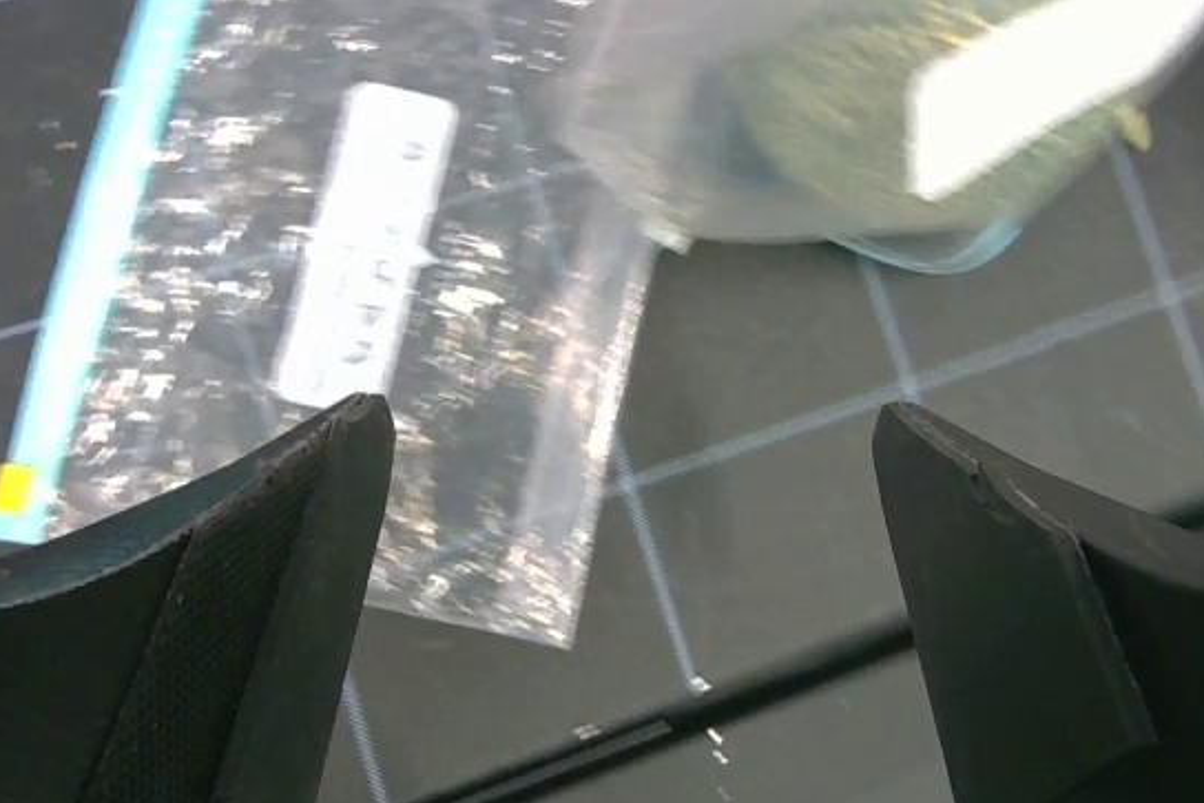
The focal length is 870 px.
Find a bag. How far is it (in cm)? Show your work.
Position in the image: (328, 206)
Opposite edges: (80, 195), (641, 311)
Apparent span = √((641 − 80)² + (311 − 195)²) = 573 px
Actual span ≈ 18.4 cm
Depth = focal length × actual span ÷ apparent span = 870 × 18.4 ÷ 573 = 27.9 cm
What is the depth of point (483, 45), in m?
0.296
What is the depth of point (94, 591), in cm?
7.4
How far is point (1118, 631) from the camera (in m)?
0.074
